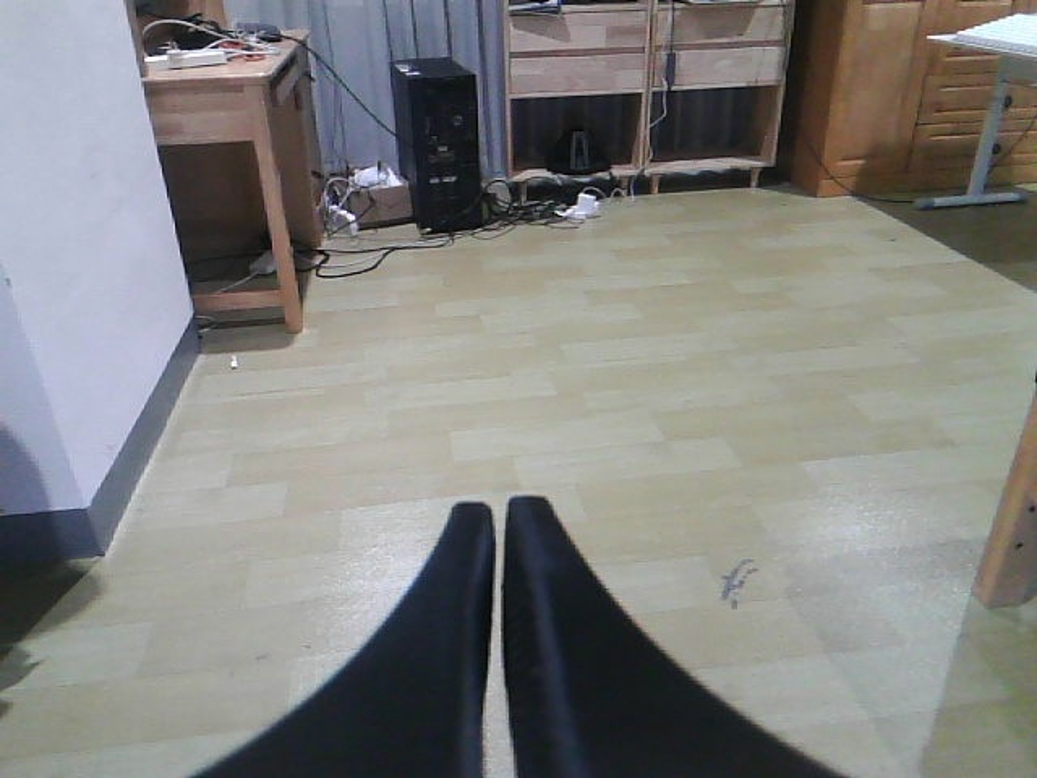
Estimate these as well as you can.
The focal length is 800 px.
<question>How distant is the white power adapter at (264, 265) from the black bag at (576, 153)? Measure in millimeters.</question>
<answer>1408 mm.</answer>
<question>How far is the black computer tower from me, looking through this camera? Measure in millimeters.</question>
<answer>2910 mm.</answer>
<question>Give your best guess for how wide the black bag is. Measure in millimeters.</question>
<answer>224 mm.</answer>
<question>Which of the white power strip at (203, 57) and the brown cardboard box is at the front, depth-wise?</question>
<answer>The white power strip.</answer>
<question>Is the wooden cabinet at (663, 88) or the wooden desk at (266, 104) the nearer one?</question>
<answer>The wooden desk.</answer>
